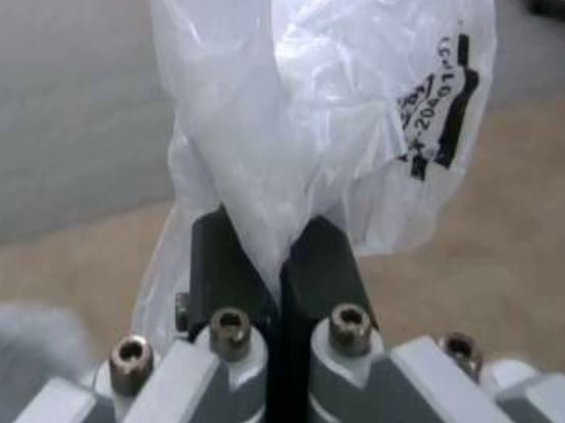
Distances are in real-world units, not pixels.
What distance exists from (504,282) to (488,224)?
0.376 ft

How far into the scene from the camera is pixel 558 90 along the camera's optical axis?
1297 mm

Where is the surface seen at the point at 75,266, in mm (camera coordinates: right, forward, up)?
(-337, 758, -68)

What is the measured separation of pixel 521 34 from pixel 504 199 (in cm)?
70.3

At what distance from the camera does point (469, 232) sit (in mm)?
906

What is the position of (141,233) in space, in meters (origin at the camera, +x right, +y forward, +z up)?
(-0.246, 0.823, -0.029)

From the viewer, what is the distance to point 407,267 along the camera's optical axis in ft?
2.734

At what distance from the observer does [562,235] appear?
92.6 cm

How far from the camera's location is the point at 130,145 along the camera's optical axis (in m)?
1.032

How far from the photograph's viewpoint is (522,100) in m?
1.251

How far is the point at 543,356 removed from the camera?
2.444 feet

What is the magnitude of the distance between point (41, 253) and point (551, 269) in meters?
0.843

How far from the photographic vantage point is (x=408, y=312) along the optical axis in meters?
0.771

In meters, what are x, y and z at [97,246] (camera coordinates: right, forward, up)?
(-0.313, 0.790, -0.044)

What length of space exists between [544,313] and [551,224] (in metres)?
0.191

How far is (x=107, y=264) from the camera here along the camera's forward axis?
2.509 feet
